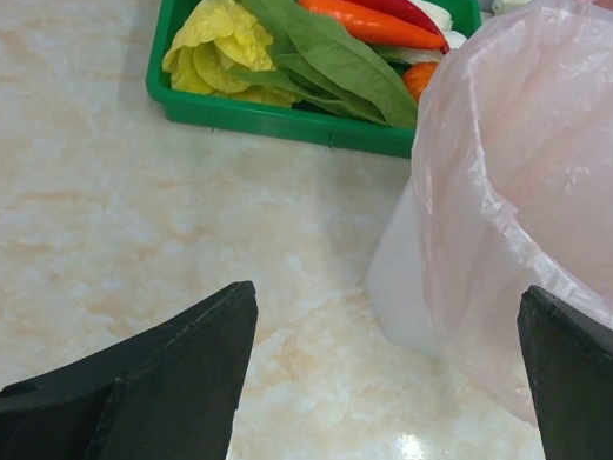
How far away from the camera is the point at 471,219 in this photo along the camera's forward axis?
25.5 centimetres

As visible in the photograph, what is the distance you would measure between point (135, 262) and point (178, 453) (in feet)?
1.35

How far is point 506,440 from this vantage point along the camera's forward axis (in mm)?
487

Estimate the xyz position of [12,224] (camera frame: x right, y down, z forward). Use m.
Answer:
(-0.254, -0.005, 0.484)

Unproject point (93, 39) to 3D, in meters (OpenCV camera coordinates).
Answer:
(-0.221, -0.201, 0.572)

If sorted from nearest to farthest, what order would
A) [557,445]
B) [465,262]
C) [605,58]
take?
1. [557,445]
2. [465,262]
3. [605,58]

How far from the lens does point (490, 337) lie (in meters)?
0.29

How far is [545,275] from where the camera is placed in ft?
0.78

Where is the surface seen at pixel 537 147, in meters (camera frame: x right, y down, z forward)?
(0.184, -0.066, 0.384)

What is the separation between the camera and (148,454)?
3.51 inches

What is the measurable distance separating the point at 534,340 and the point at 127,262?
0.42 meters

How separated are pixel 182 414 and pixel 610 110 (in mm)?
370

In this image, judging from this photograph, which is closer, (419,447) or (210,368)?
(210,368)

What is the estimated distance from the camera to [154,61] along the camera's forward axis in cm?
50.3

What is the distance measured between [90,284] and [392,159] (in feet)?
1.10

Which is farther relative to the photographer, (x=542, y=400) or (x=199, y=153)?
(x=199, y=153)

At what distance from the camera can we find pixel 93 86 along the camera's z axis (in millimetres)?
551

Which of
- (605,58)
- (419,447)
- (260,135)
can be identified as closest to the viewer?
(605,58)

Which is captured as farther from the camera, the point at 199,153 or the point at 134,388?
the point at 199,153

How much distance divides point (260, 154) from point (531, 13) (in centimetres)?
32.3

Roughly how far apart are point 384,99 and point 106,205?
11.17 inches

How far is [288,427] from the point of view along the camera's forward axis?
45.8 centimetres

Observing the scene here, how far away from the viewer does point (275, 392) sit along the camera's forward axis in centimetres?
46.7
